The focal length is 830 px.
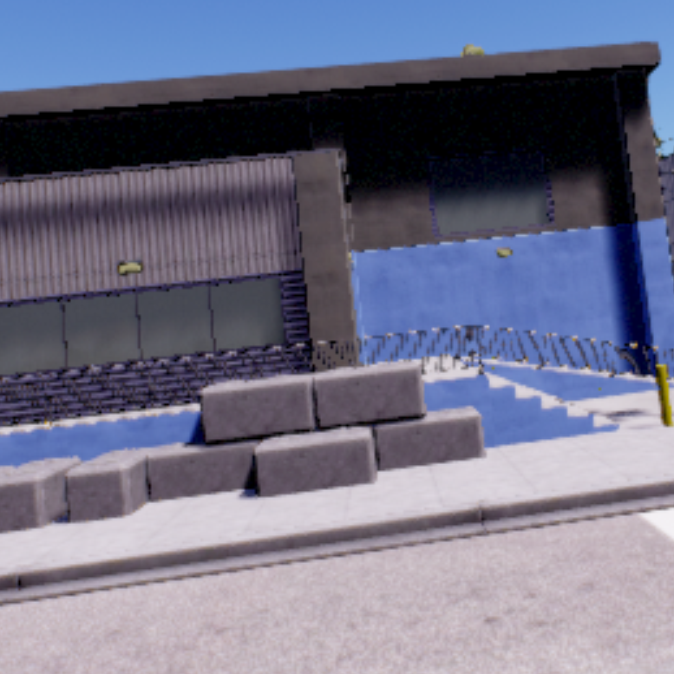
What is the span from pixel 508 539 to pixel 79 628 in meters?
5.01

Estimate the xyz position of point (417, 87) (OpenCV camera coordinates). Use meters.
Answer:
(2.63, -7.98, 25.61)

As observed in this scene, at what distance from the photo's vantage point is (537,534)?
10.8 metres

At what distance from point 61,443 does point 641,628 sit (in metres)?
12.1

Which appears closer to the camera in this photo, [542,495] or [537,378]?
[542,495]

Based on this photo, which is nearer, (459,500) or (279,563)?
(279,563)

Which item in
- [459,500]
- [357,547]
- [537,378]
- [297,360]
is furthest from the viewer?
[537,378]

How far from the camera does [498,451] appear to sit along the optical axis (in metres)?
15.7

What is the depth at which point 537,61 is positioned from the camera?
2490 centimetres

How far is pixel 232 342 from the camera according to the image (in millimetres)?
18382

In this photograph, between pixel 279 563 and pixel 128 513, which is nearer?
pixel 279 563

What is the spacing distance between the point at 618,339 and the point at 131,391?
15254 mm

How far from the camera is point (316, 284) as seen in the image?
17.9 metres

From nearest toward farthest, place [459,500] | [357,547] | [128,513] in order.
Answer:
1. [357,547]
2. [459,500]
3. [128,513]

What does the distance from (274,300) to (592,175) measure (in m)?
13.0

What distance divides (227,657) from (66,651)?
193 cm

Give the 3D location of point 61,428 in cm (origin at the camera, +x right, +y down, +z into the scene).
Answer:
(-493, 156, 1675)

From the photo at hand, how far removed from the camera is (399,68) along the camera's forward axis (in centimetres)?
2515

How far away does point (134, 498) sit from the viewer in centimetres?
1492

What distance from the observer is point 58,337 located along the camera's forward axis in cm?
1858

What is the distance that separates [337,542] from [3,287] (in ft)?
34.0

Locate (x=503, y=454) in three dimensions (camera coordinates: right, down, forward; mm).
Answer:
(3153, 2099, 15384)

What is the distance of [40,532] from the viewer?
1441 cm
